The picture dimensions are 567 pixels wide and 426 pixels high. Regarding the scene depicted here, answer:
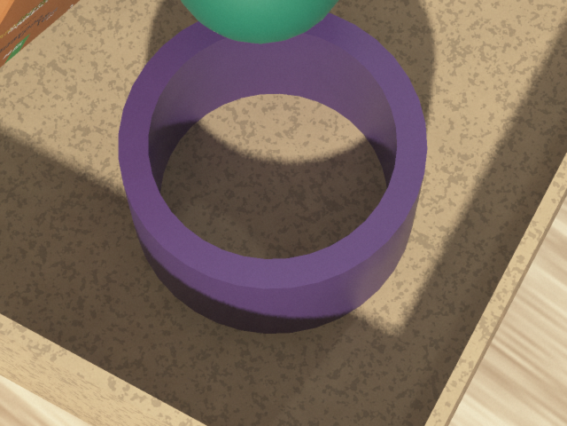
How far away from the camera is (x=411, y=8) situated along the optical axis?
0.543m

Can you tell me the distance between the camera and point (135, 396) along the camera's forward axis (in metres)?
0.421

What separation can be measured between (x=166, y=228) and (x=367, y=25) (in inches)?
4.81

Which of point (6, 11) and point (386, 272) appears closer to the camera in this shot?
point (6, 11)

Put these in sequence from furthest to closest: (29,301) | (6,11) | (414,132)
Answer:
(29,301), (414,132), (6,11)

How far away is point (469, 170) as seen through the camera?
20.54 inches

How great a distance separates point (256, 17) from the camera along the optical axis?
44.8 cm

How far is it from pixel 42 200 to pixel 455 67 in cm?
14.8

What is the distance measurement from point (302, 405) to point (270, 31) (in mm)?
121

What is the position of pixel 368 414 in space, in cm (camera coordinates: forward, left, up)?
(49.3, -2.7, -6.4)

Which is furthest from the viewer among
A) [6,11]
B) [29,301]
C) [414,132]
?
[29,301]

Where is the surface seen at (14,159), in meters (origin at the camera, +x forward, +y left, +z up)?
(0.523, 0.091, 0.018)

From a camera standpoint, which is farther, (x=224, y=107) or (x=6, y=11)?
(x=224, y=107)

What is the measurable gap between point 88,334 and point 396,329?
100 millimetres

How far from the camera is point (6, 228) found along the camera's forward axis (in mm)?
515

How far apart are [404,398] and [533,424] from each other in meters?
0.042

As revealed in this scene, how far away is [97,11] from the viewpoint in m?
0.543

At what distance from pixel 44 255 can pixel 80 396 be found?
2.84 inches

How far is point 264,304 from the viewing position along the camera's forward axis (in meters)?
0.472

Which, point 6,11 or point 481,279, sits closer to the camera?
point 6,11

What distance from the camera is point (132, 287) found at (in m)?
0.508

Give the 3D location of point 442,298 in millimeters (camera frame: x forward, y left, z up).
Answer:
(506, -52, -28)

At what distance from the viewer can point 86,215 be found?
1.694 ft
